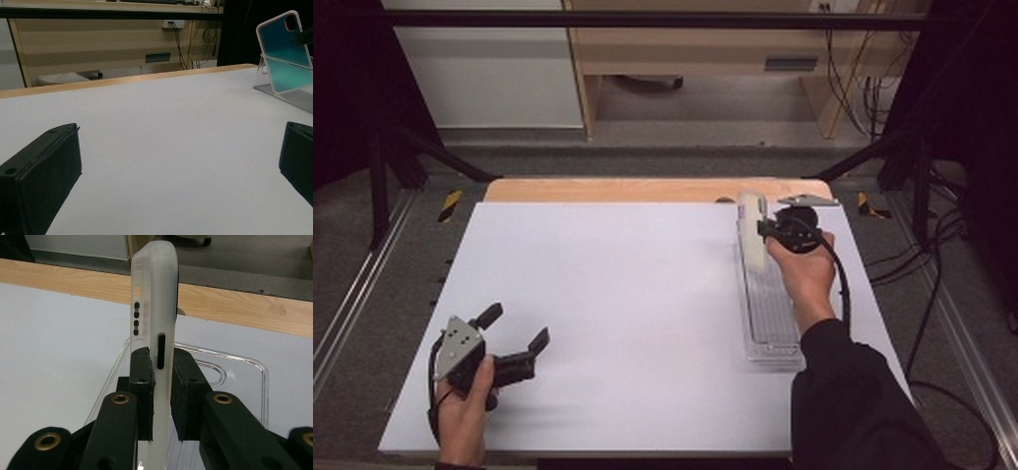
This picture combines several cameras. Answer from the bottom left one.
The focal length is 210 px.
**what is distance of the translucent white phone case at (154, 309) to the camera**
Around 8.2 cm.

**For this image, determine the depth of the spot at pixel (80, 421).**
Around 19.5 cm.

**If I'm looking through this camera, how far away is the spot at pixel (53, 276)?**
Around 38.3 cm.

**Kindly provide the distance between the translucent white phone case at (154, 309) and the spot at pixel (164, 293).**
Around 0.7 cm.

